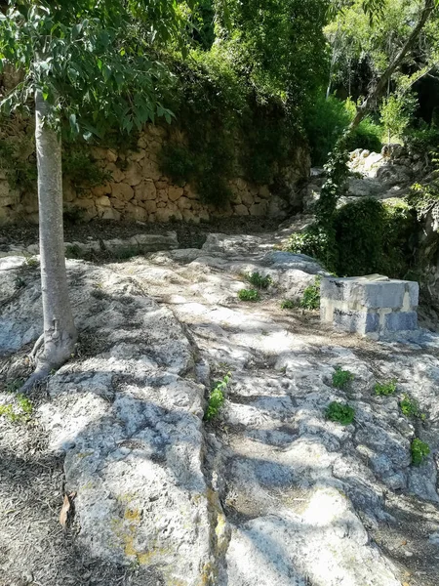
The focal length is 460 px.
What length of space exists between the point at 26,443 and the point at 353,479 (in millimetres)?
1983

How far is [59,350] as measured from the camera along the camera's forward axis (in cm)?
339

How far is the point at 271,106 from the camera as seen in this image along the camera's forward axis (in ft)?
39.1

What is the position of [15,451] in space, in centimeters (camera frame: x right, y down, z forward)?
(-116, 90, 263)

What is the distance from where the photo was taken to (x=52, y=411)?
2.92 m

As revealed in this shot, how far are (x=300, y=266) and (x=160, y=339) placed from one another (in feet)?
12.3

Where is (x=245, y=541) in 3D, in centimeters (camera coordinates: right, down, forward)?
(12, 119, 221)

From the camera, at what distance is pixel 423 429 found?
371 centimetres

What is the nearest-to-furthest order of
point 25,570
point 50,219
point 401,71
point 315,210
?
point 25,570
point 50,219
point 315,210
point 401,71

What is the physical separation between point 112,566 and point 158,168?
875cm

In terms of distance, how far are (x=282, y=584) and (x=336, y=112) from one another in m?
16.1

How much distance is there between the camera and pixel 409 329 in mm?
5117

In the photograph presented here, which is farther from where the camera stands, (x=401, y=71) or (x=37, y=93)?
(x=401, y=71)

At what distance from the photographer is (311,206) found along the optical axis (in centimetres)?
1174

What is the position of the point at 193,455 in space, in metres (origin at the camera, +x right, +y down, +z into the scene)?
(-0.14, 0.90, 2.57)

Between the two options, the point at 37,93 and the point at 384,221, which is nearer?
the point at 37,93

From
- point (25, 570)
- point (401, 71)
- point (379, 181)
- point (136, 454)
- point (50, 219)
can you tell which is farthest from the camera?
point (401, 71)

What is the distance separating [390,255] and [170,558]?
10229mm

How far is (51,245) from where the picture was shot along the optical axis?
3.27 meters

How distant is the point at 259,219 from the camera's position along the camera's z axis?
11.7 m

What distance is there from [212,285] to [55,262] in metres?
3.05

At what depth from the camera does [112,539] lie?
2105 millimetres
